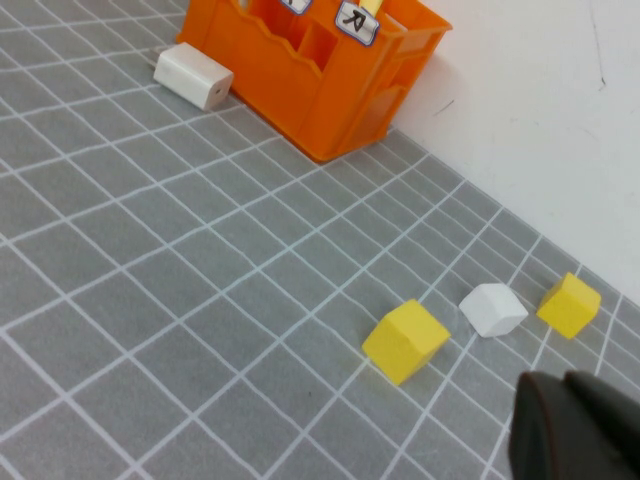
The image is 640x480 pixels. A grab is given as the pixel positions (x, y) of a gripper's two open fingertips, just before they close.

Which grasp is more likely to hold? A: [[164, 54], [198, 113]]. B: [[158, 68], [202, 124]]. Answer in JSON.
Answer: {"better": "A", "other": "slips"}

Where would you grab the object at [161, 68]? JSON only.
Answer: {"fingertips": [[153, 62], [228, 106]]}

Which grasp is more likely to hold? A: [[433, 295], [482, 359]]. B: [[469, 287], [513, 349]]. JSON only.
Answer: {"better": "B", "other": "misses"}

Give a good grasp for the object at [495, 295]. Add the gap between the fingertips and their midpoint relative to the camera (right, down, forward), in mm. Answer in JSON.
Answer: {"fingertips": [[462, 286], [509, 349]], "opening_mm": 63, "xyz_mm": [132, 49, 477]}

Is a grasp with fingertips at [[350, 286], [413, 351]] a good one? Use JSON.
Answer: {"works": false, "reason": "finger_hits_object"}

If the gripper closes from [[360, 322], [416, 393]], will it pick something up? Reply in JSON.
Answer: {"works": true}

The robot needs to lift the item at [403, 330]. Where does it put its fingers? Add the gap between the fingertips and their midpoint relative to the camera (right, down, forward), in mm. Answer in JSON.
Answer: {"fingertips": [[368, 320], [429, 383]], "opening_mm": 57, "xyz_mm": [53, 64, 402]}

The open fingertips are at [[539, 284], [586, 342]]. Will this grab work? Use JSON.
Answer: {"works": true}

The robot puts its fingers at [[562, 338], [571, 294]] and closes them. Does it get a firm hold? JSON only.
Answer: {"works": true}

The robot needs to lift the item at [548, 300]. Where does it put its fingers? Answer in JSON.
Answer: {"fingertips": [[533, 290], [590, 332]]}

